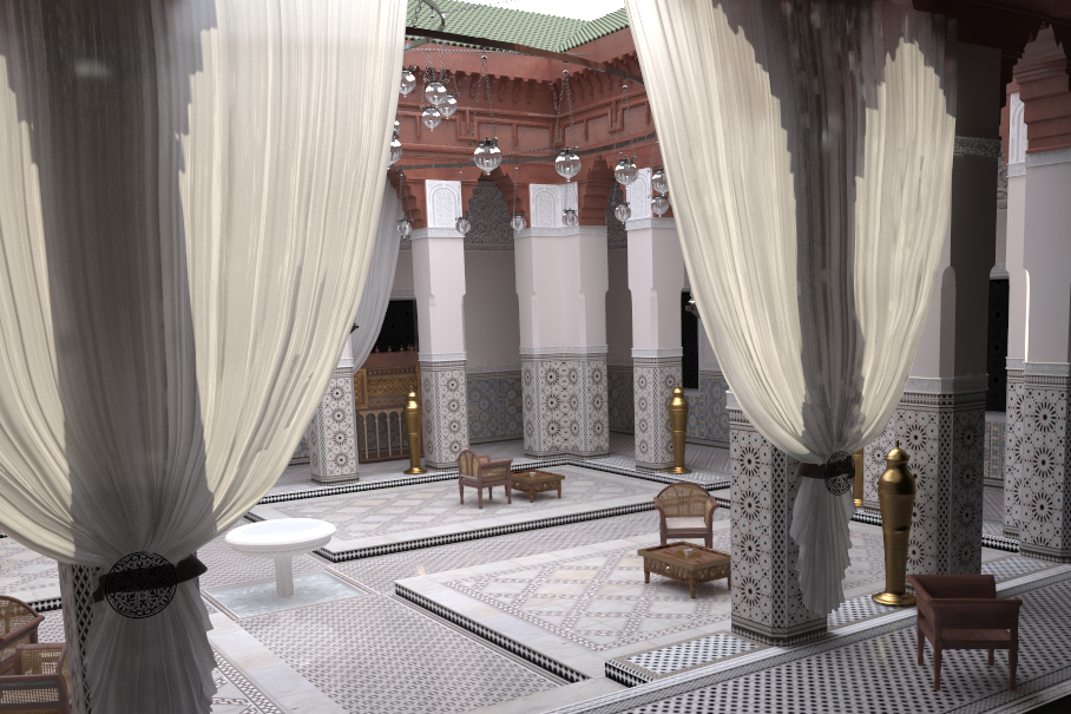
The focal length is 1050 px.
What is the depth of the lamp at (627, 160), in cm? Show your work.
Endpoints: (626, 79), (625, 187)
Actual size ≈ 34.8 cm
Apparent size = √((626 − 625)² + (187 − 79)²) = 108 px
Distance from the camera = focal length × actual size / apparent size = 1050 × 34.8 / 108 = 338.3 cm
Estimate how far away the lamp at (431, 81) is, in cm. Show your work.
Endpoints: (429, 43), (428, 129)
Actual size ≈ 35.2 cm
Apparent size = √((429 − 428)² + (129 − 43)²) = 86 px
Distance from the camera = focal length × actual size / apparent size = 1050 × 35.2 / 86 = 429.8 cm
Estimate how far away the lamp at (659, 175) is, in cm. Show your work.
Endpoints: (657, 144), (659, 217)
Actual size ≈ 32.0 cm
Apparent size = √((659 − 657)² + (217 − 144)²) = 73 px
Distance from the camera = focal length × actual size / apparent size = 1050 × 32.0 / 73 = 460.3 cm
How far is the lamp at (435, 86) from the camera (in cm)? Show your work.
Endpoints: (434, 0), (434, 108)
Actual size ≈ 39.3 cm
Apparent size = 108 − 0 = 108 px
Distance from the camera = focal length × actual size / apparent size = 1050 × 39.3 / 108 = 382.1 cm
